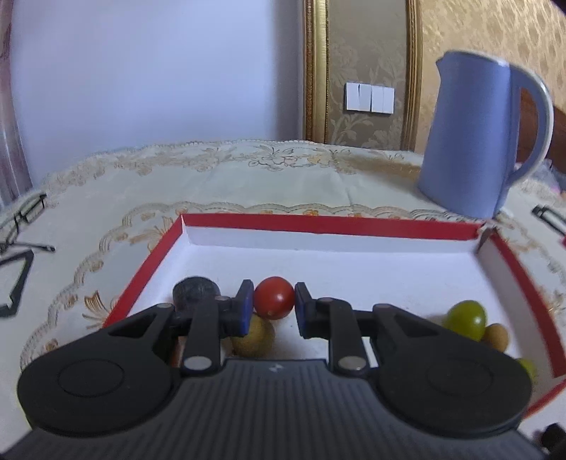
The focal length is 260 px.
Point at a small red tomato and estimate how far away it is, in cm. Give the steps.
Position in the image: (274, 294)
Endpoints: (273, 276), (273, 319)
Size in pixels = 319 - 276 = 43 px
True size: about 2.4 cm
Depth = focal length * true size / size in pixels = 260 * 2.4 / 43 = 14.5 cm
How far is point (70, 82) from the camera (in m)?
0.660
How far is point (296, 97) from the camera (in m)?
0.802
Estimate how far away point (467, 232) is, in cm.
21.6
